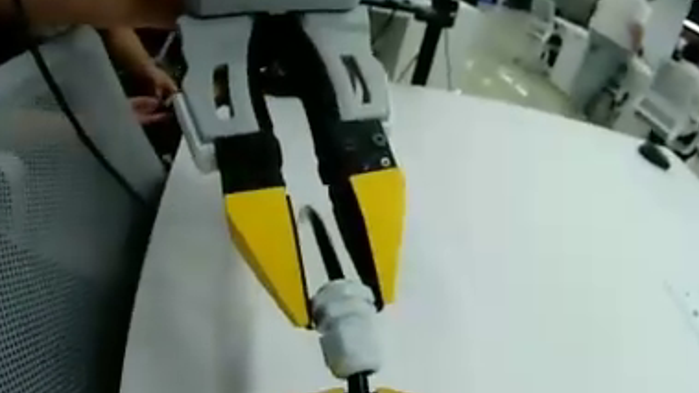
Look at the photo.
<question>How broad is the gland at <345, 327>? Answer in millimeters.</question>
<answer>approx. 20 millimeters</answer>
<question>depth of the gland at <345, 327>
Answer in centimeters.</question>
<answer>approx. 11.6 centimeters</answer>
